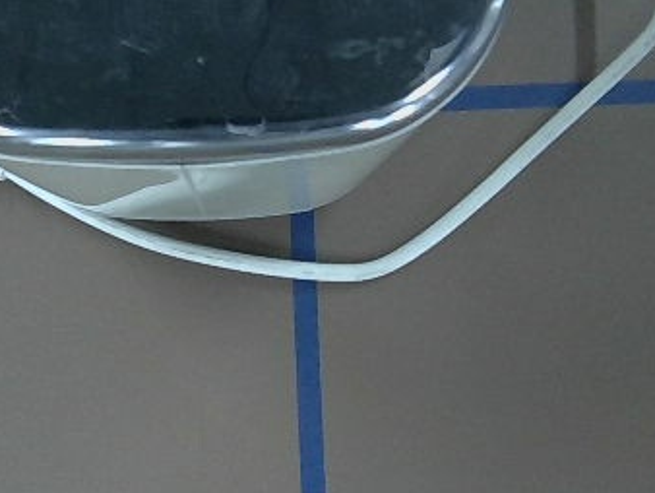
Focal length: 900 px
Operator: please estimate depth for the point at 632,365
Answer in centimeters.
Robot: 38.3 centimeters
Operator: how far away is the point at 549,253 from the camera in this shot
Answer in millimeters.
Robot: 382 millimeters
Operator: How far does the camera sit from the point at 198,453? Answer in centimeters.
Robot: 36.3 centimeters
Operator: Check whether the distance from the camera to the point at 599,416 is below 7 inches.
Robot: no
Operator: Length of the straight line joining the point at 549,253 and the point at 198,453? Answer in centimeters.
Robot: 16.6 centimeters
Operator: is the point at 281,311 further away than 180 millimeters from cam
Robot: yes
